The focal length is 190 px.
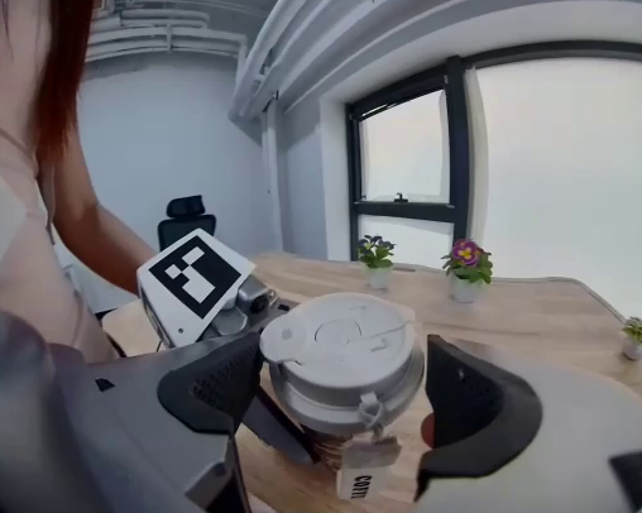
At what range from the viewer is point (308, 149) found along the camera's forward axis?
4.994ft

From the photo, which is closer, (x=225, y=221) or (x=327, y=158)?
(x=327, y=158)

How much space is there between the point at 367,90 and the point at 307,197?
1.03 m

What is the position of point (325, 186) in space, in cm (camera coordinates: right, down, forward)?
(3.1, -56.2, 146.2)

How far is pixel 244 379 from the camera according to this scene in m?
0.07

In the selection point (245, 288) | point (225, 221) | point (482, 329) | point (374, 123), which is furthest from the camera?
point (225, 221)

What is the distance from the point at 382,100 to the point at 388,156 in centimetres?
42.4

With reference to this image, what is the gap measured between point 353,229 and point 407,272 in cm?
111.1

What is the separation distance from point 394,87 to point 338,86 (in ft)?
1.32

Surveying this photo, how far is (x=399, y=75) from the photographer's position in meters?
0.86

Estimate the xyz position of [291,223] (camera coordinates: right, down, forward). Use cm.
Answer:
(-34.3, -38.2, 215.4)

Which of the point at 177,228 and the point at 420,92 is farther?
the point at 177,228

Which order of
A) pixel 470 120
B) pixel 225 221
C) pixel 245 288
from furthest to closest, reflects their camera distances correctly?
pixel 225 221
pixel 470 120
pixel 245 288

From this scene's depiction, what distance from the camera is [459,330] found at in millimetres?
321

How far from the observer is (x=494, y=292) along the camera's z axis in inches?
16.34

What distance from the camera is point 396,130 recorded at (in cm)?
112.3

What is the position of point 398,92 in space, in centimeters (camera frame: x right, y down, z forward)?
(50.8, -110.4, 96.3)

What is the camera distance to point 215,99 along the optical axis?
1627mm

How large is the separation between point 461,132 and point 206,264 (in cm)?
120.8

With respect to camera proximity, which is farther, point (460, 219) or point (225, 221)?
point (225, 221)

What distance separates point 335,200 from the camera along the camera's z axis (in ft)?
5.06

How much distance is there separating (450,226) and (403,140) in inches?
26.45

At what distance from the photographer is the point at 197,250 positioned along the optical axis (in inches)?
5.29
